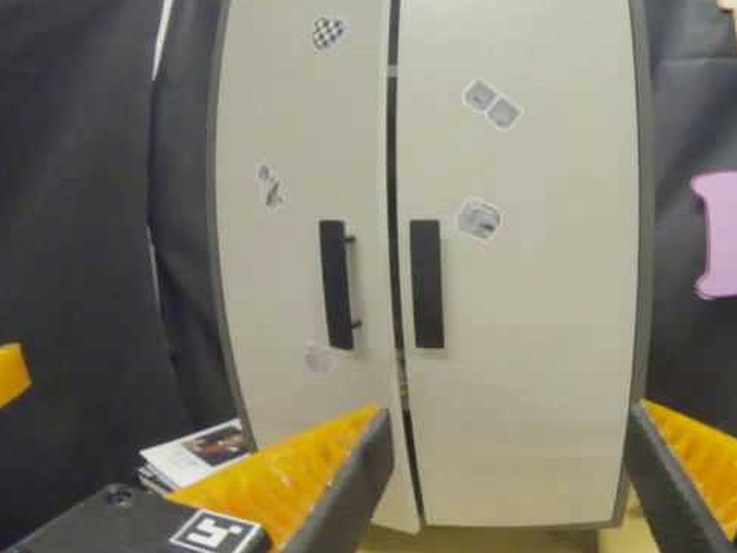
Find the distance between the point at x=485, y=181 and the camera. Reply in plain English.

The camera is separated from the point at x=485, y=181 by 444 mm.

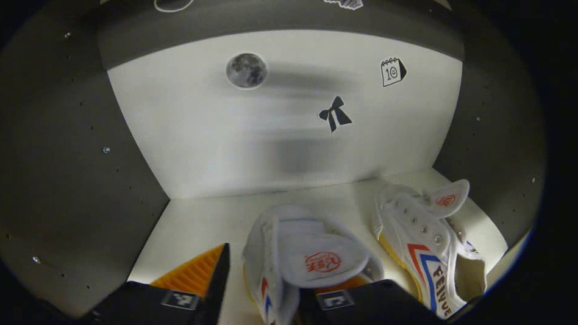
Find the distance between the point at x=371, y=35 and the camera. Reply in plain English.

The camera is separated from the point at x=371, y=35 by 147 mm.

